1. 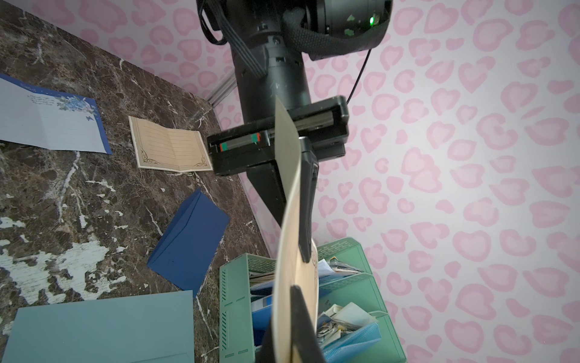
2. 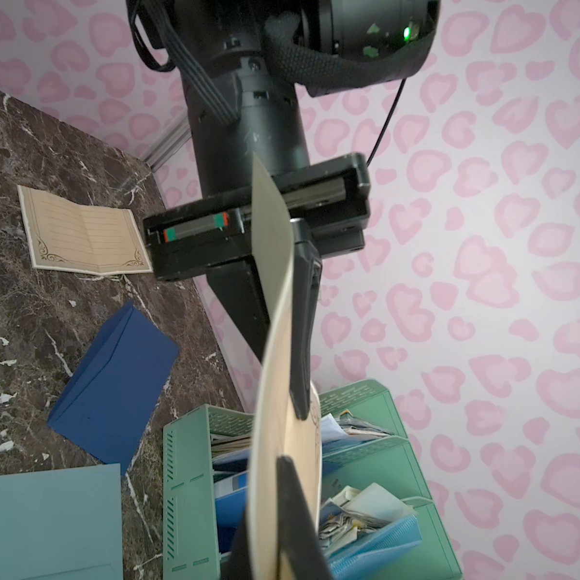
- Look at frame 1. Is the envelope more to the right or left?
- Left
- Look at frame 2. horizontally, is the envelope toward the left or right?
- Left
